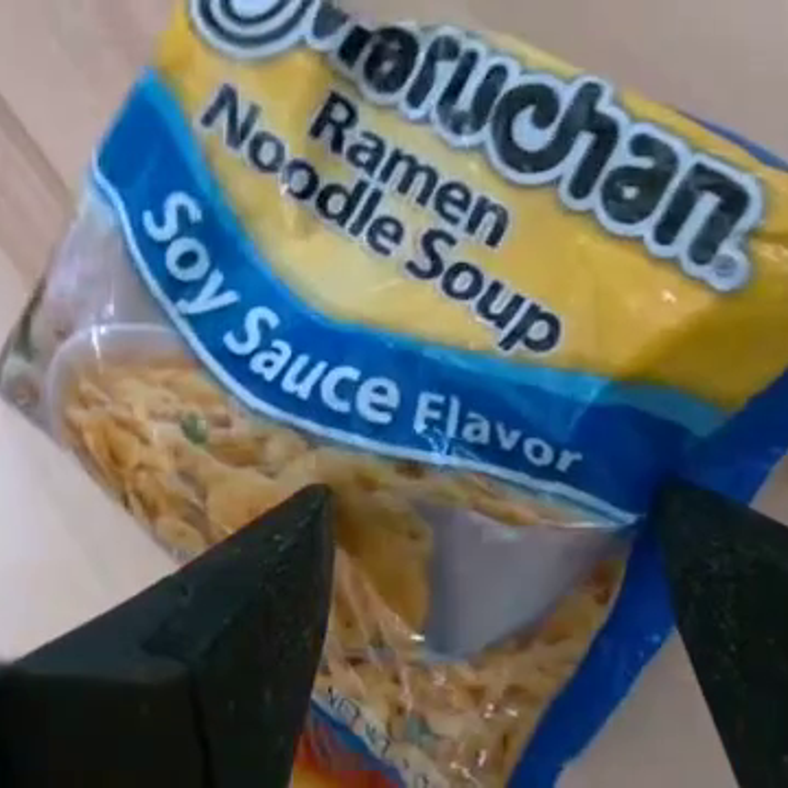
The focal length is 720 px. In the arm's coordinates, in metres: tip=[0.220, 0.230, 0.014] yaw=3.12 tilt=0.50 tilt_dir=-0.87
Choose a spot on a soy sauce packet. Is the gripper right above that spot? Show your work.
Soy sauce packet: pixel (456, 416)
Where the gripper would land: (503, 515)
Offset right in the image ~ -0.002 m
Offset up in the image ~ 0.015 m
Image right, in the arm's axes = (cos(yaw), sin(yaw)) = (cos(3.12), sin(3.12)) = (-1.000, 0.022)
Image up, in the arm's axes = (-sin(yaw), cos(yaw)) = (-0.022, -1.000)
Move = offset right * image right + offset up * image up = -0.002 * (-1.000, 0.022) + 0.015 * (-0.022, -1.000) = (0.002, -0.015) m
Goal = tip + move = (0.220, 0.230) + (0.002, -0.015) = (0.222, 0.215) m
Length of the move = sqrt(0.002**2 + (-0.015)**2) = 0.015 m
Lined up (within 0.02 m)? 0.015 < 0.02, so yes
